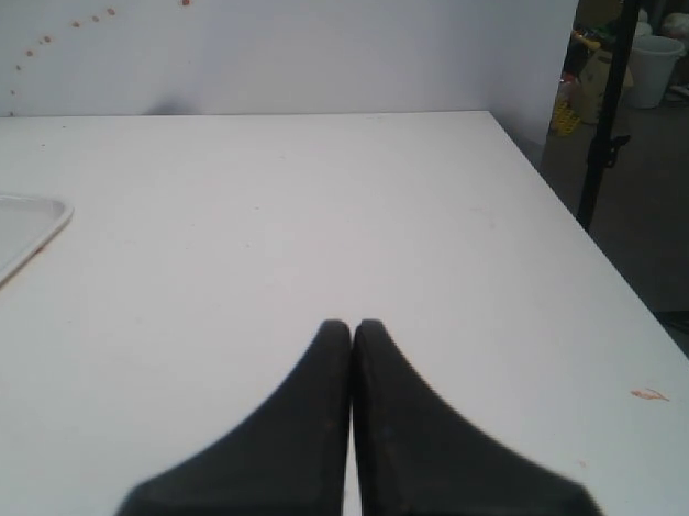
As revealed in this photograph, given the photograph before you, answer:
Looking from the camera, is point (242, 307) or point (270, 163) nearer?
point (242, 307)

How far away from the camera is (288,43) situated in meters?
0.676

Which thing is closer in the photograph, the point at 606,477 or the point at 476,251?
the point at 606,477

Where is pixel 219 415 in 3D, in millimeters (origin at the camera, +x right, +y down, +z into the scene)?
(-74, 92, 324)

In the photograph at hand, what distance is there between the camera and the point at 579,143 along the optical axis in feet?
8.616

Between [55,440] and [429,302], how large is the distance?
255 millimetres

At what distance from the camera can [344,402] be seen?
89 mm

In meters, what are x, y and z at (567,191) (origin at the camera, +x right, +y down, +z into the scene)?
(0.896, -0.268, 2.181)

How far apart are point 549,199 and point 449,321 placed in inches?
8.76

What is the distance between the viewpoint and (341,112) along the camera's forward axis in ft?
2.420

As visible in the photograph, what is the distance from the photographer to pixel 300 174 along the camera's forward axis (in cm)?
58.4

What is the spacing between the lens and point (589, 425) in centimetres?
31.8

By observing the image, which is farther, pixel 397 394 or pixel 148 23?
pixel 148 23

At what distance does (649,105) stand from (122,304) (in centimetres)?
322.5

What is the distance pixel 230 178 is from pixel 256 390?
295mm

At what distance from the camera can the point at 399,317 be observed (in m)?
0.394

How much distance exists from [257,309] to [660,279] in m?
1.590

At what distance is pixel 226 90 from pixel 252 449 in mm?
702

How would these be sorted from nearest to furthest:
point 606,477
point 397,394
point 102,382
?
point 397,394 < point 606,477 < point 102,382

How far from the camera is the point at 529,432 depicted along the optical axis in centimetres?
31.5

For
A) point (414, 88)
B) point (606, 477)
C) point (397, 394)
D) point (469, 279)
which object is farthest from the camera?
point (414, 88)

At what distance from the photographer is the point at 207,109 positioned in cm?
72.3

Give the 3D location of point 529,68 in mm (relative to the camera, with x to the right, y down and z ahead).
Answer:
(244, -250, 711)
